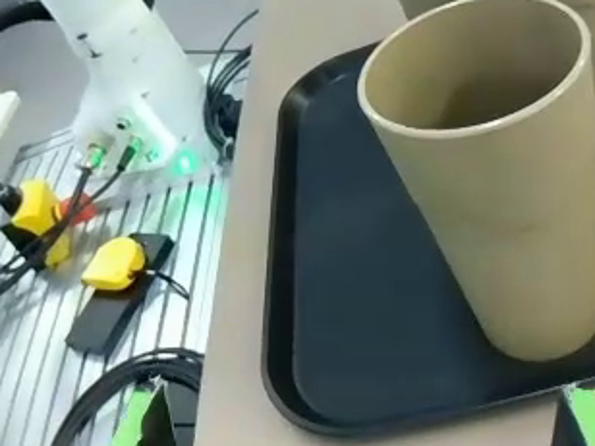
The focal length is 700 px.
Please tell me the depth of the tray at (325,284) as seen from the camera.
A: 127.1 cm
B: 43.5 cm
C: 88.9 cm
D: 62.1 cm
-> B: 43.5 cm
Looking at this photo, is the surface at (483,327) or the surface at (335,334) farther from where the picture was taken?
A: the surface at (335,334)
B: the surface at (483,327)
-> A: the surface at (335,334)
Relative to the camera, is the surface at (311,111) farther off than the surface at (387,439)?
A: Yes
B: No
-> A: Yes
